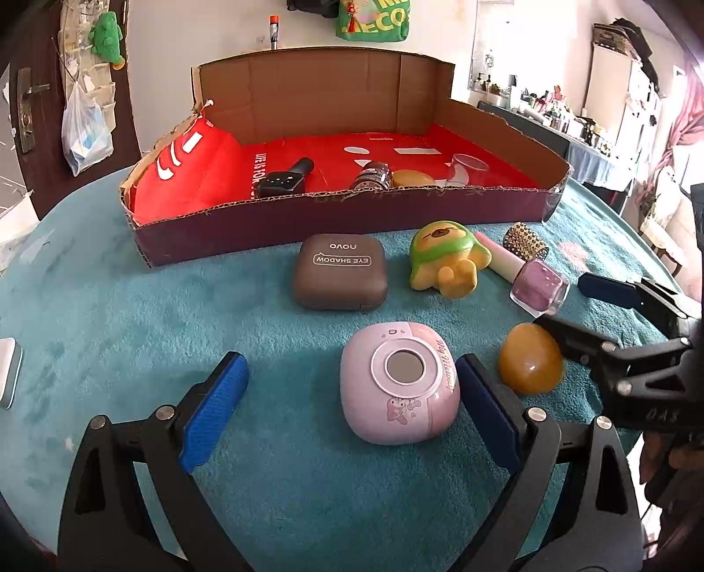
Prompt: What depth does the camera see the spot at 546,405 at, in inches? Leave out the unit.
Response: 3.8

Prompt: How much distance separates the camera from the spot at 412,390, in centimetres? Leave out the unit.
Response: 8.5

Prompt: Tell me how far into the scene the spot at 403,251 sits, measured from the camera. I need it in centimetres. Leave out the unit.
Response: 17.5

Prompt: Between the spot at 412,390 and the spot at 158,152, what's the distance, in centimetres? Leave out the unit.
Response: 23.5

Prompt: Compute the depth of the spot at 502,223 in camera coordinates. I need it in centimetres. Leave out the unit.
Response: 21.1

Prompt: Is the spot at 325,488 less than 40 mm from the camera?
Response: no

